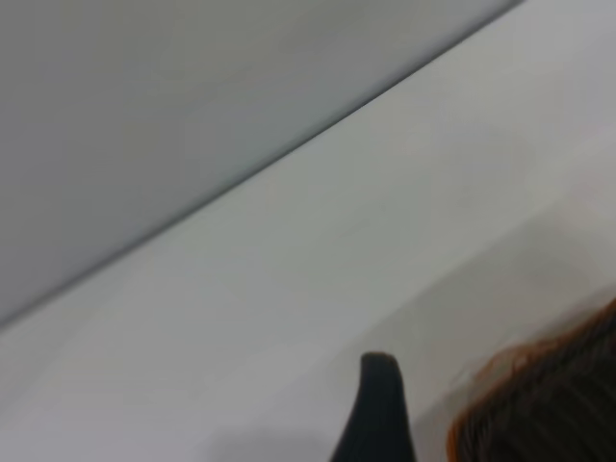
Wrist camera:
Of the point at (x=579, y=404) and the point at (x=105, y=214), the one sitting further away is the point at (x=105, y=214).
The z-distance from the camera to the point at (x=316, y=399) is 54.9 centimeters.
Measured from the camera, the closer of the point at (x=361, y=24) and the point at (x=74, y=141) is the point at (x=74, y=141).
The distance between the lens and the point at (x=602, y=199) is 61.9 centimeters.
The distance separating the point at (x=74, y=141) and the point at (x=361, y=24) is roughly 29.1 centimeters.
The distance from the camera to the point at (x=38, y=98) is 42.9 centimeters.
